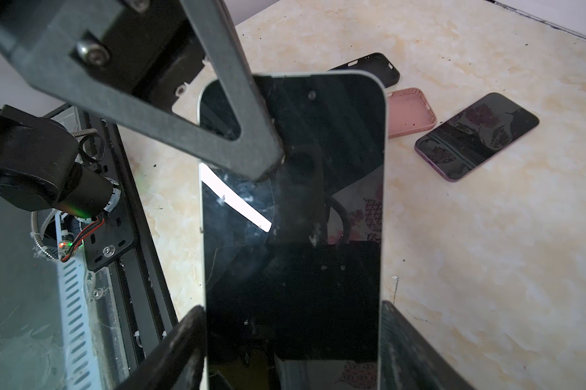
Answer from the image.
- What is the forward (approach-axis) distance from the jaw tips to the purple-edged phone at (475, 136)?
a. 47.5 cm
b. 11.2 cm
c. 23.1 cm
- c.
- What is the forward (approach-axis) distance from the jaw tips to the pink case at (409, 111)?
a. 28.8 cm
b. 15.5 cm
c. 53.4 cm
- a.
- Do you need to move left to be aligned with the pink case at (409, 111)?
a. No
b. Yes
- a.
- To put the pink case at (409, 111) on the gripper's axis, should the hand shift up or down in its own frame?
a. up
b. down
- a.
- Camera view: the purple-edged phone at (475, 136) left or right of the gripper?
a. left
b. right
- b.
